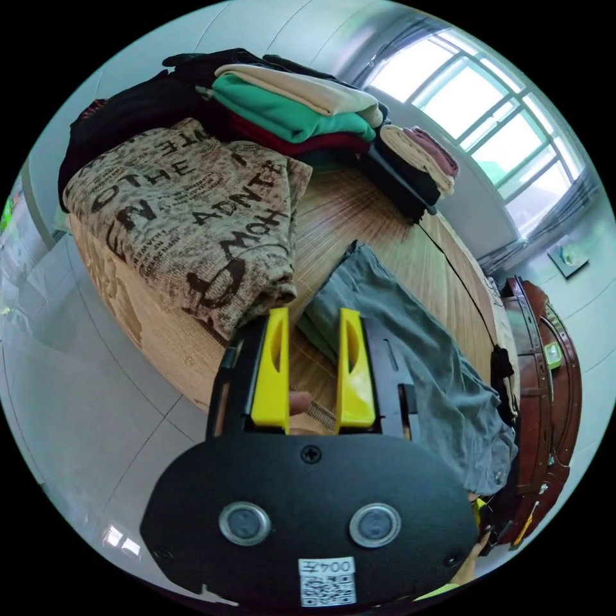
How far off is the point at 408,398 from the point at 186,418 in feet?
2.443

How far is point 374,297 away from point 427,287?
0.239 metres

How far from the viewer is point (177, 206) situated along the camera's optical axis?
138 mm

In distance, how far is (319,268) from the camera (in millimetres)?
241

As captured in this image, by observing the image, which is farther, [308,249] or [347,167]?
[347,167]

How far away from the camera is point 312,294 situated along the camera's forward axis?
0.718 feet

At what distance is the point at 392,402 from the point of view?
0.066 m

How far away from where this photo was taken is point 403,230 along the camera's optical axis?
1.541ft

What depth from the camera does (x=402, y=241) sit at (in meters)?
0.426

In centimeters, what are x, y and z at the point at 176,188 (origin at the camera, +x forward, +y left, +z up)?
(14.6, 15.7, 14.8)

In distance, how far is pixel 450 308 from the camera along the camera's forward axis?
428 millimetres

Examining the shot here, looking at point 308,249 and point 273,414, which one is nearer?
point 273,414

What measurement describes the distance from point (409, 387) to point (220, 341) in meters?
0.153

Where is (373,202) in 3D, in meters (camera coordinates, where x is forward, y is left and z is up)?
(0.446, -0.181, 0.324)

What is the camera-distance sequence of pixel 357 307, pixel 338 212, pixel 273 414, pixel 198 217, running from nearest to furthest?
pixel 273 414
pixel 198 217
pixel 357 307
pixel 338 212

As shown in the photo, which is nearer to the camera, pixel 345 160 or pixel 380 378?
pixel 380 378

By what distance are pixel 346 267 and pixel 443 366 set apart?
26.3 centimetres

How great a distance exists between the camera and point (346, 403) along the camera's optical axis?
0.067m

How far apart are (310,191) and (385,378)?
37.3 cm

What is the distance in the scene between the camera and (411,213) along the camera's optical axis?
0.525 metres

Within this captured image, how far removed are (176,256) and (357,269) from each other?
0.748 ft

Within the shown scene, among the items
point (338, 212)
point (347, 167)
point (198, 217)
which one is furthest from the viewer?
point (347, 167)

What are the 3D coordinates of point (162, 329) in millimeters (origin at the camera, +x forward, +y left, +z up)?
(160, 163, -16)
